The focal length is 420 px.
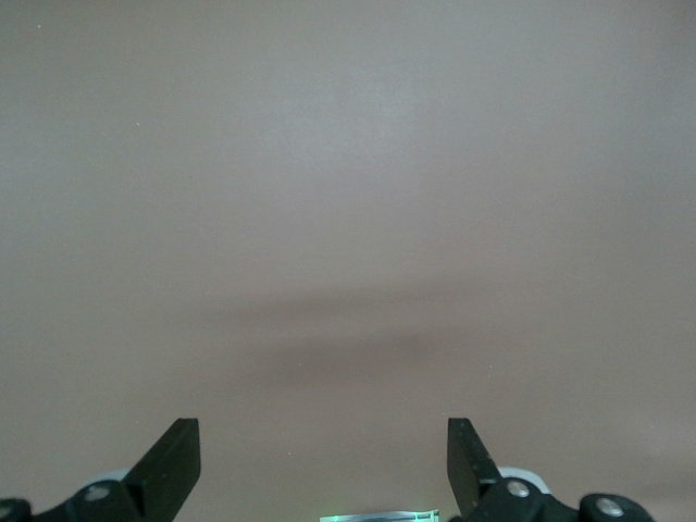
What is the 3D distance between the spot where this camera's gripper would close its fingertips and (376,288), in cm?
45.9

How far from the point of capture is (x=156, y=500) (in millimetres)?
120

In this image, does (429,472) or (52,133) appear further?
(429,472)

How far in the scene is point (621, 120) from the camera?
583 millimetres

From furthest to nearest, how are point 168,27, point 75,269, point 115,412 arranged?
point 115,412, point 75,269, point 168,27

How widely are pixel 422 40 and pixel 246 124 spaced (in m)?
0.26

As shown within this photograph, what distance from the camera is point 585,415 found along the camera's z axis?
2.160ft

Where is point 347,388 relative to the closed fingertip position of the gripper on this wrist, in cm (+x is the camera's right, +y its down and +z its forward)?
(0.4, 12.6, 48.2)

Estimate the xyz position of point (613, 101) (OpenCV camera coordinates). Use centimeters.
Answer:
(36.4, -22.7, 57.9)

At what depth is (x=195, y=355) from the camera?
63.4 centimetres

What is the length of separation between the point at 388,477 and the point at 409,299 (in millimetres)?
296

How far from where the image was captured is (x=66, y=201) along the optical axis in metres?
0.59

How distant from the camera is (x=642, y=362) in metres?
0.65

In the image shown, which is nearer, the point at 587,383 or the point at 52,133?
the point at 52,133

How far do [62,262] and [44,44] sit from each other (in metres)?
0.29

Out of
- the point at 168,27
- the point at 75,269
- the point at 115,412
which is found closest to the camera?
the point at 168,27

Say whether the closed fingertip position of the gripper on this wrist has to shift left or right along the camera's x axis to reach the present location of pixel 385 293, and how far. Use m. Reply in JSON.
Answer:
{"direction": "right", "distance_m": 0.061}

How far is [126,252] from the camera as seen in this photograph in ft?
1.99

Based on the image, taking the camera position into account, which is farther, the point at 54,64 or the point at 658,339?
the point at 658,339

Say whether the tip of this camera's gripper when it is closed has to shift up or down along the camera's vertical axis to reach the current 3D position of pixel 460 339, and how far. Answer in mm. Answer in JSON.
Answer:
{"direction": "down", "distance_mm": 49}

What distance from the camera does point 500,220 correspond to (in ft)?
1.99

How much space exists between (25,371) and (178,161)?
40.1 cm

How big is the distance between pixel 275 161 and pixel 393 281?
23.8 cm

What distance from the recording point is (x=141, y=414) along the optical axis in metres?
0.65

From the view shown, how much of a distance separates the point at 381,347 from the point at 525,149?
1.156 ft

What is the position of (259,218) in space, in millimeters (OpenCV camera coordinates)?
(-131, -68, 601)

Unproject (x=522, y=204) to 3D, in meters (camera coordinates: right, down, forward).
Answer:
(0.245, -0.087, 0.602)
